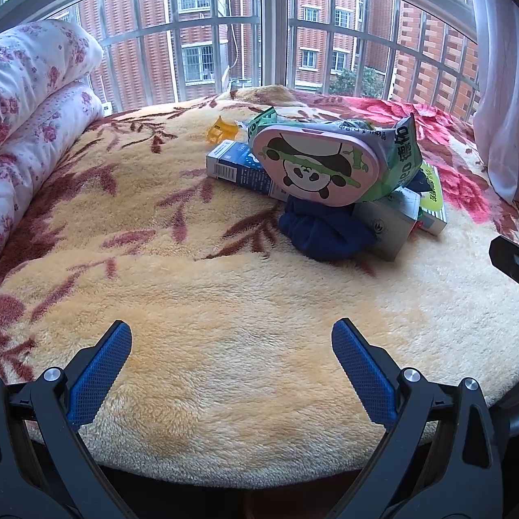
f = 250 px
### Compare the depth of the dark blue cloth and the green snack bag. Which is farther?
I think the dark blue cloth.

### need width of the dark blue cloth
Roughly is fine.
Maybe 50 mm.

